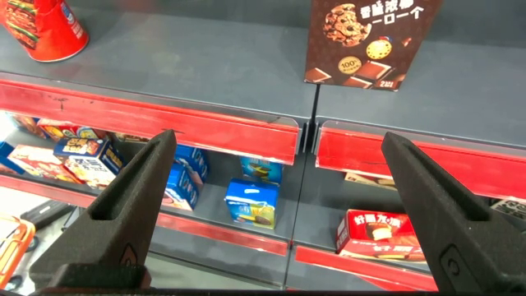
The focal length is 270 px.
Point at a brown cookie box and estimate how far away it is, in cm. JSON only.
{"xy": [371, 41], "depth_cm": 22.0}
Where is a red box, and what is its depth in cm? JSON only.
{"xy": [371, 234], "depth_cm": 48.8}
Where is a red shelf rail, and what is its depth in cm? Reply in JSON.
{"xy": [205, 123], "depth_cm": 26.8}
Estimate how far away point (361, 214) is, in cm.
50.7
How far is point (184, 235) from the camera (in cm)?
97.2
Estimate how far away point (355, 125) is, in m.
0.24
